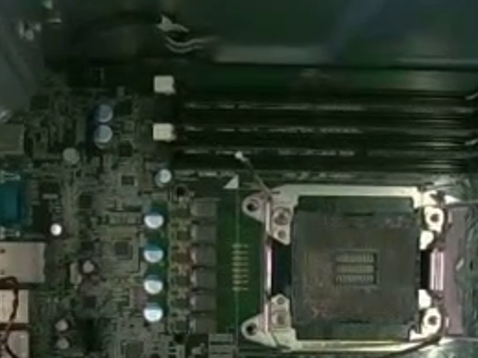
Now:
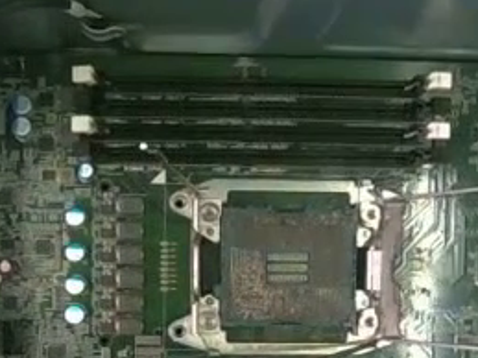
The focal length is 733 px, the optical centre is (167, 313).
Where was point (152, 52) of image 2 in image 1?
[223, 63]
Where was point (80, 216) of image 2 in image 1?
[158, 220]
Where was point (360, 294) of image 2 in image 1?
[424, 294]
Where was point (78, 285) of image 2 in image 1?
[156, 285]
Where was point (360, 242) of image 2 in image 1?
[424, 244]
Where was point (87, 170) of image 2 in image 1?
[166, 176]
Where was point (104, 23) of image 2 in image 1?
[188, 36]
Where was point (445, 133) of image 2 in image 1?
out of view
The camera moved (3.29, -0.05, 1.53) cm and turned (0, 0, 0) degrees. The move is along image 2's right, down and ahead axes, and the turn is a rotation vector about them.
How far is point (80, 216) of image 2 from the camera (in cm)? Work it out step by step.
Same point in image 1: (158, 220)
Lens distortion: small
Corrected for the turn = (158, 220) rotated by (0, 0, 0) degrees = (158, 220)
Shift in x = 158 - 80 = 78 px
Pixels from centre = 158 - 167 = -9 px
Depth = (focal length × move right - pixels from centre × move ahead) / shift = (733 × 3.29 - (-9) × 1.53) / 78 = (2411.57 - (-13.77)) / 78 = 2425.34 / 78 = 31.1 cm
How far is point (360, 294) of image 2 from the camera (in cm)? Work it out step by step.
Same point in image 1: (424, 294)
Lens distortion: small
Corrected for the turn = (424, 294) rotated by (0, 0, 0) degrees = (424, 294)
Shift in x = 424 - 360 = 64 px
Pixels from centre = 424 - 167 = 257 px
Depth = (focal length × move right - pixels from centre × move ahead) / shift = (733 × 3.29 - 257 × 1.53) / 64 = (2411.57 - 393.21) / 64 = 2018.36 / 64 = 31.5 cm
